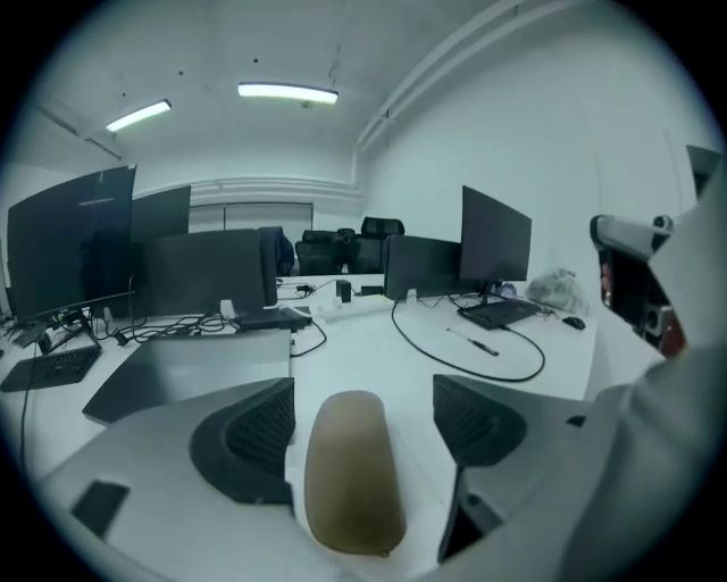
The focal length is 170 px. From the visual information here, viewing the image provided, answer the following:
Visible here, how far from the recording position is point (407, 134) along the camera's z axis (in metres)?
1.82

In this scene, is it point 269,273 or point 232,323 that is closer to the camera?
point 232,323

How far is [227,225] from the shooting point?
2.56m

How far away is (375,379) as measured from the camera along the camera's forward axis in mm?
279

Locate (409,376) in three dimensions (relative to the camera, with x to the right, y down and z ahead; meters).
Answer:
(0.082, 0.155, 0.285)

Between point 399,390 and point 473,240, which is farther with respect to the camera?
point 473,240

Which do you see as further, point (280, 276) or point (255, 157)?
point (255, 157)

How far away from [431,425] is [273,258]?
0.53 meters

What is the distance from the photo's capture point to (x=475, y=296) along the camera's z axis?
817mm

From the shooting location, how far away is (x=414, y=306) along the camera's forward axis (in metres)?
0.63

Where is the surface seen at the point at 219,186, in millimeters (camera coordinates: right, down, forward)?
(-2371, -1714, 2053)

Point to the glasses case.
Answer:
(350, 468)

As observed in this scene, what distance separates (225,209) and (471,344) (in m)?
3.87

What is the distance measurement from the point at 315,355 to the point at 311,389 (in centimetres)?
9.1

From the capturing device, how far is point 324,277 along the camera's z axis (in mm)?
1044

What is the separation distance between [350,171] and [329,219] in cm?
103.7

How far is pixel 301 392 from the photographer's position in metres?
0.24

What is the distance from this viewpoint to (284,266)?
1.53m
